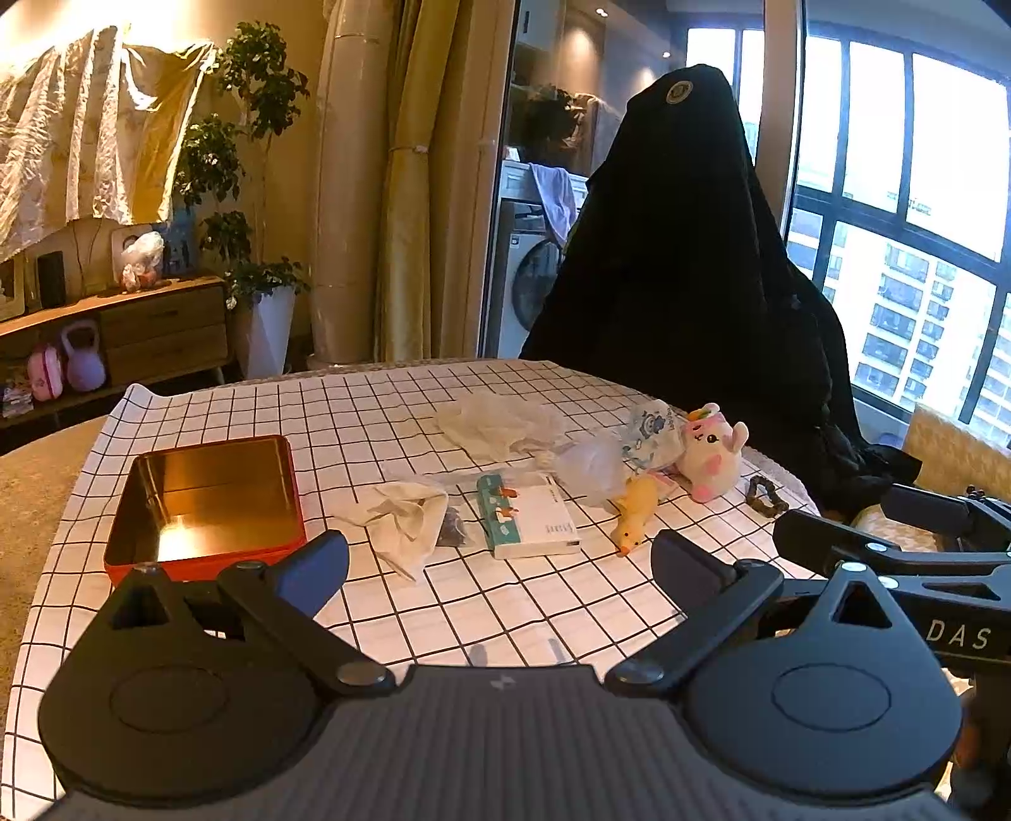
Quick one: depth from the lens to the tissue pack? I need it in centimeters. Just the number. 47.1
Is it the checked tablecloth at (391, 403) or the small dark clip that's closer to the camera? small dark clip
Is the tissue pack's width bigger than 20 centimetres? no
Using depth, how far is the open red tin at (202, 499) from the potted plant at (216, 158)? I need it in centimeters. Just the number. 155.4
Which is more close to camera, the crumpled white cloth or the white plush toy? crumpled white cloth
